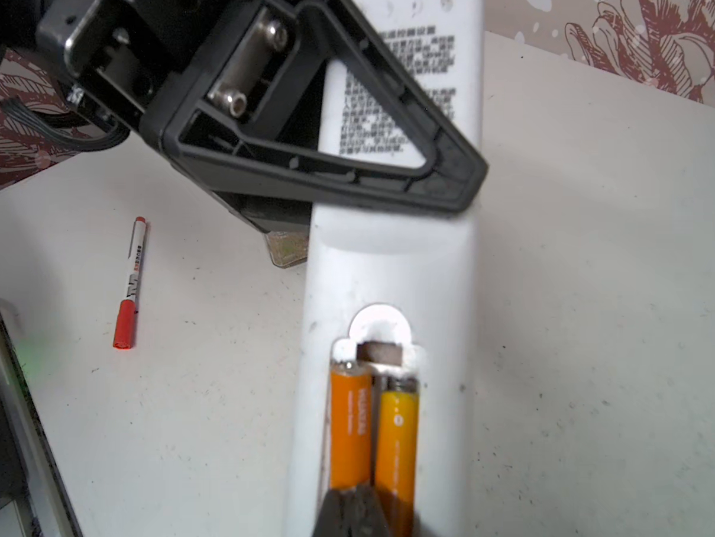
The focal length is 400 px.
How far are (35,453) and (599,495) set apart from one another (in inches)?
14.37

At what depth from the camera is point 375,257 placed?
4.24 inches

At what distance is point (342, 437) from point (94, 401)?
0.276 meters

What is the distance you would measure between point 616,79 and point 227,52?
58.4cm

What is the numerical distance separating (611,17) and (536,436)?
1.791 ft

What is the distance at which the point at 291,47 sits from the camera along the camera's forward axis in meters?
0.115

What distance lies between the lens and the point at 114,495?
24.7 cm

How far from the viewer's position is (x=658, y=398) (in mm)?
270

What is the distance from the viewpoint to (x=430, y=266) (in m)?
0.104

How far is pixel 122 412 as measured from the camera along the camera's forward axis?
0.280 m

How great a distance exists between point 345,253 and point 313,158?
2.5 centimetres

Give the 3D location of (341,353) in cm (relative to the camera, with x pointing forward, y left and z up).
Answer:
(10.3, 0.4, -2.1)

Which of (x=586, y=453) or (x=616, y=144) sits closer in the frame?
(x=586, y=453)

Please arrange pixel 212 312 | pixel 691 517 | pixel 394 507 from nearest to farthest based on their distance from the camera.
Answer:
1. pixel 394 507
2. pixel 691 517
3. pixel 212 312

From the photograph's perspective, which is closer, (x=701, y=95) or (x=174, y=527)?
(x=174, y=527)

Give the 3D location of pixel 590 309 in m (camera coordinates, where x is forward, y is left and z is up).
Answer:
(0.316, -0.183, -0.030)

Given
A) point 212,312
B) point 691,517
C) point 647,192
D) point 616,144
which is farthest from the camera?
point 616,144

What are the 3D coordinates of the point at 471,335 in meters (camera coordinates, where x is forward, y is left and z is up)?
(0.101, -0.029, -0.016)

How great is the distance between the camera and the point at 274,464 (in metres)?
0.255

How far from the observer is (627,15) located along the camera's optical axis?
0.528m

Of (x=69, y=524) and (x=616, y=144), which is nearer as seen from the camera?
(x=69, y=524)

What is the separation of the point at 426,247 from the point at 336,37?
2.34 inches

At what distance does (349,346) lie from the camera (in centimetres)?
10.3
